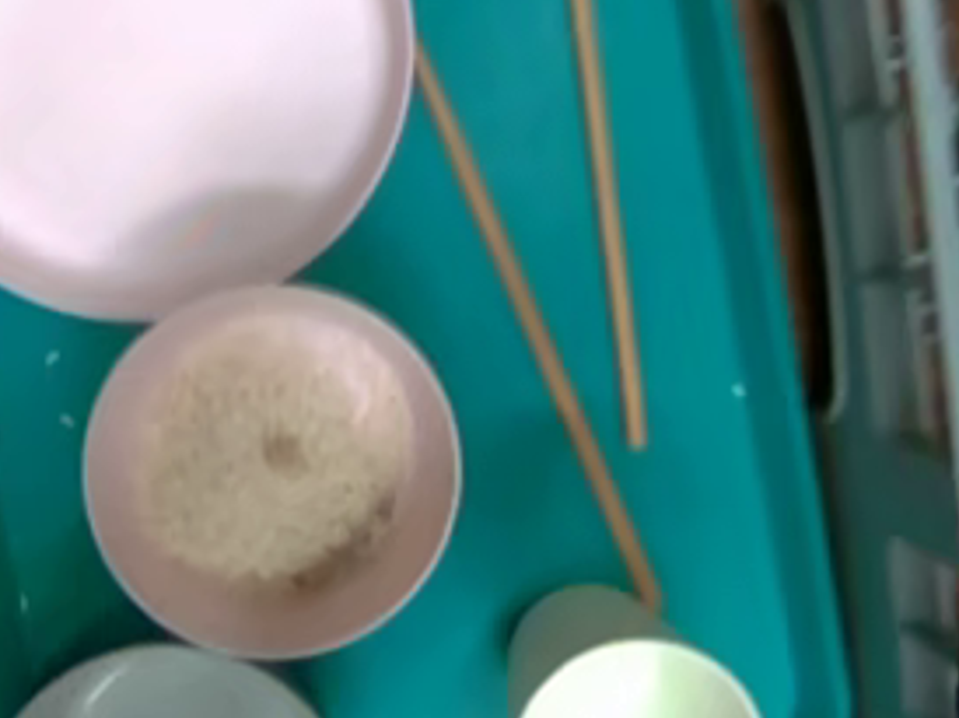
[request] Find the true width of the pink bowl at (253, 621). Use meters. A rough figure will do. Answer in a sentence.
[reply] In reality, the pink bowl at (253, 621) is 0.12 m wide.
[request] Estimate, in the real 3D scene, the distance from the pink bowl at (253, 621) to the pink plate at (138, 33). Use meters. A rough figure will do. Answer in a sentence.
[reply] The actual distance between the pink bowl at (253, 621) and the pink plate at (138, 33) is close to 0.21 m.
